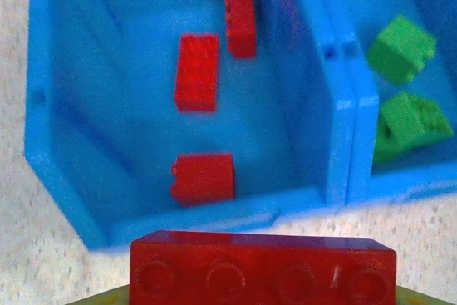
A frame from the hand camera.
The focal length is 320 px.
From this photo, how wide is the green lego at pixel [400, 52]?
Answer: 4.4cm
